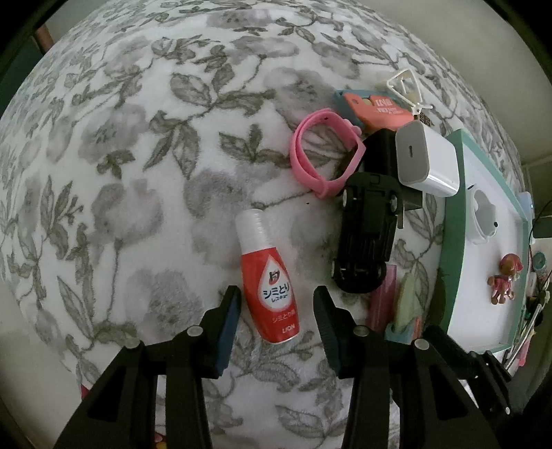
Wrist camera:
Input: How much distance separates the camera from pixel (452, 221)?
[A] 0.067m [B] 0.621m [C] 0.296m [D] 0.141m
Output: D
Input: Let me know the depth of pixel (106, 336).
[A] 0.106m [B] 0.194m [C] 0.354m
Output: A
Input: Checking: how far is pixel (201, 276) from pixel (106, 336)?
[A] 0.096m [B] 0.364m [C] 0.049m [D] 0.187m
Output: A
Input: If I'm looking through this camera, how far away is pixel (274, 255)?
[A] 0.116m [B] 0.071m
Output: A
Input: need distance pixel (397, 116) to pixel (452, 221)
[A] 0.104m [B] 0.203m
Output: A
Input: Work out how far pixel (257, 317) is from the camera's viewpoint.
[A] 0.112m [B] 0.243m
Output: A
